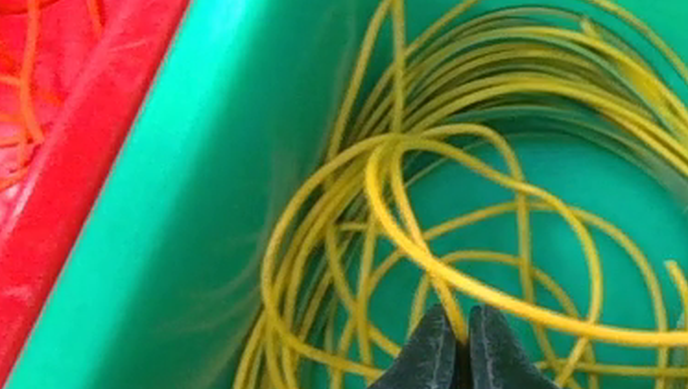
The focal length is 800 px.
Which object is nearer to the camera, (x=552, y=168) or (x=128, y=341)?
(x=128, y=341)

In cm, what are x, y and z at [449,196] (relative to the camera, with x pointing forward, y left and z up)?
(18.1, -2.4, 0.0)

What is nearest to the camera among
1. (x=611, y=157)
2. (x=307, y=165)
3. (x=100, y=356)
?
(x=100, y=356)

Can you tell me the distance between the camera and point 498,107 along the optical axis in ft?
0.570

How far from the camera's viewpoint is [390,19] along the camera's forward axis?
0.159 m

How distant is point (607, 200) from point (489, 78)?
3.9 cm

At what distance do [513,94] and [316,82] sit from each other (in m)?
0.052

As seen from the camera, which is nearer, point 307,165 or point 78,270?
point 78,270

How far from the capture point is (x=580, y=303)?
0.565ft

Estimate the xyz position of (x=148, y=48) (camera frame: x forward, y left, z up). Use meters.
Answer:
(0.118, 0.026, 0.020)

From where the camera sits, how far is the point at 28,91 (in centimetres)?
19.9

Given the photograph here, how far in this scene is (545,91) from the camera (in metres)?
0.168

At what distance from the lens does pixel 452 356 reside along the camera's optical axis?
12.0 centimetres

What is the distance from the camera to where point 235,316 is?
0.149 m

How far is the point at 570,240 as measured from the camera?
6.91 inches

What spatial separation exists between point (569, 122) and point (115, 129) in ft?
0.322

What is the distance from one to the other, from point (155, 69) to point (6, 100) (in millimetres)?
101

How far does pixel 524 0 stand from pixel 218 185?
8.2 cm

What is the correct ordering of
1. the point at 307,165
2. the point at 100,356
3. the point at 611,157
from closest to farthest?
the point at 100,356
the point at 307,165
the point at 611,157

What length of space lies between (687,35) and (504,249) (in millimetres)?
60

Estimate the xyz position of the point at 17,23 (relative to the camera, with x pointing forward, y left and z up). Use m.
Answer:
(0.206, 0.076, 0.040)

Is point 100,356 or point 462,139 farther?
point 462,139

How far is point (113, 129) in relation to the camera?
0.116 meters
